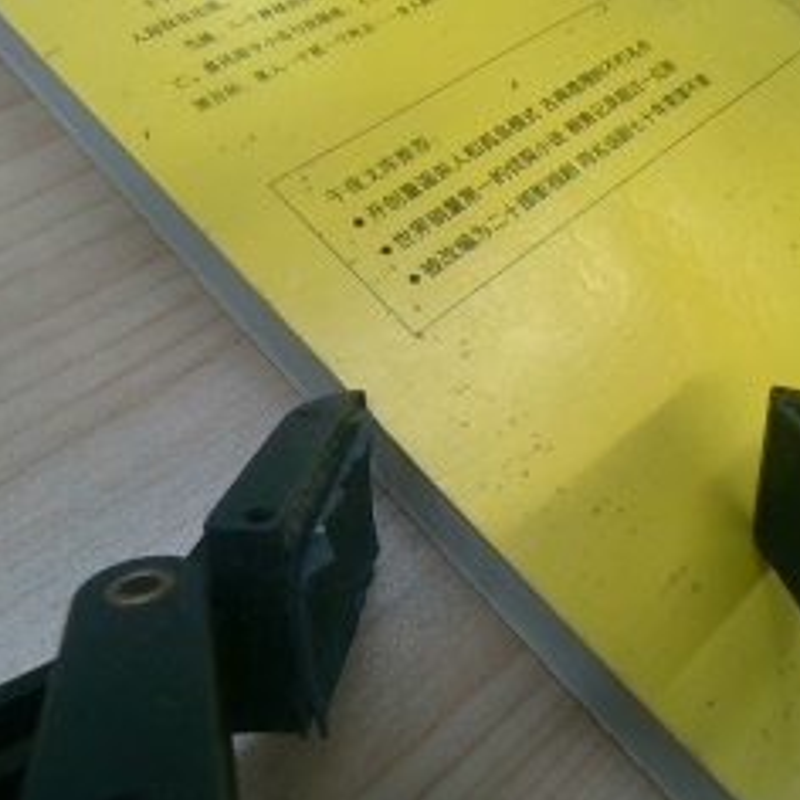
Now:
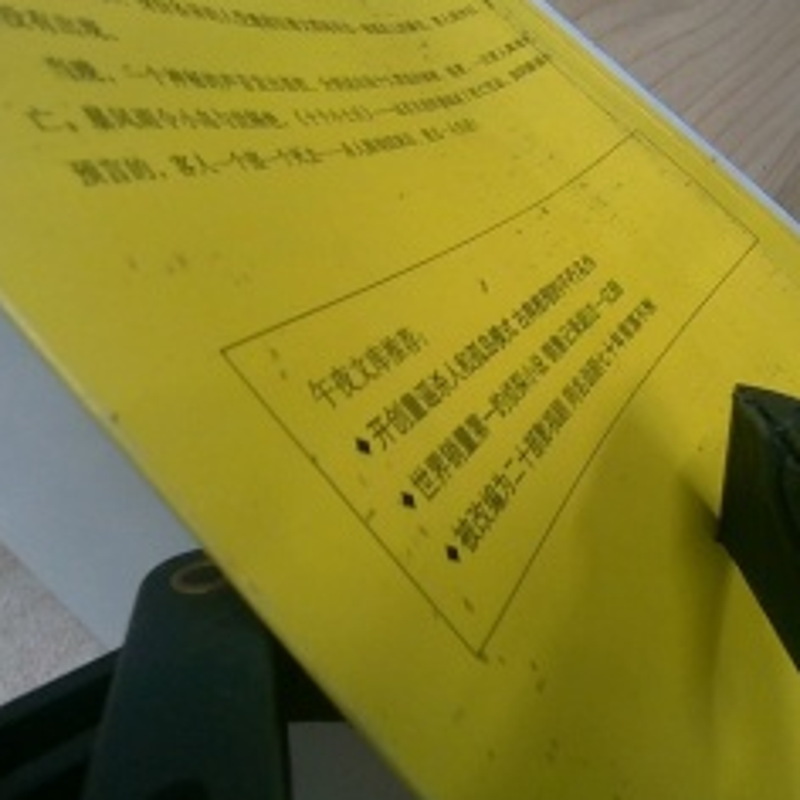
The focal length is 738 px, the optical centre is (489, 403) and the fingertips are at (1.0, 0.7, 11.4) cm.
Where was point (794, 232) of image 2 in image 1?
out of view
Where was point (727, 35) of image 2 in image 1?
out of view
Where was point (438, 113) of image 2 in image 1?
out of view
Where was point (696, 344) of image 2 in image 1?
[748, 112]
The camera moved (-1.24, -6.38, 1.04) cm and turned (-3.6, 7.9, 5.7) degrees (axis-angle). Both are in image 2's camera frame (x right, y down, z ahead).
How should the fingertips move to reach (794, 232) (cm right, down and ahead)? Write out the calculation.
In image 1: out of view, so can't triangulate
Depth by eye ~ 16.5 cm
Right of the camera = (x - centre x) * depth / focal length = (794 - 489) * 16.5 / 738 = 6.8 cm
Down from the camera = (y - centre y) * depth / focal length = (232 - 403) * 16.5 / 738 = -3.8 cm
Offset = (right, down, depth) - fingertips = (6.8, -3.8, 16.5) - (1.0, 0.7, 11.4) = (5.8, -4.5, 5.1) cm
Would the fingertips close on that exact spot? no
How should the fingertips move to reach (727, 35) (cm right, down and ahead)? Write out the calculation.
In image 1: out of view, so can't triangulate
Depth by eye ~ 19.9 cm
Right of the camera = (x - centre x) * depth / focal length = (727 - 489) * 19.9 / 738 = 6.4 cm
Down from the camera = (y - centre y) * depth / focal length = (35 - 403) * 19.9 / 738 = -9.9 cm
Offset = (right, down, depth) - fingertips = (6.4, -9.9, 19.9) - (1.0, 0.7, 11.4) = (5.4, -10.6, 8.5) cm
Would the fingertips close on that exact spot? no
